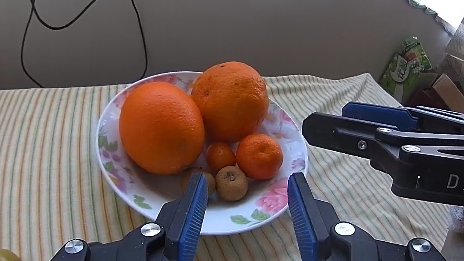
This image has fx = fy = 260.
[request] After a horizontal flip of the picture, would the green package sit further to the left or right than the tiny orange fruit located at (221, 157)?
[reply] left
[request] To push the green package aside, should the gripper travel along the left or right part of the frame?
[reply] right
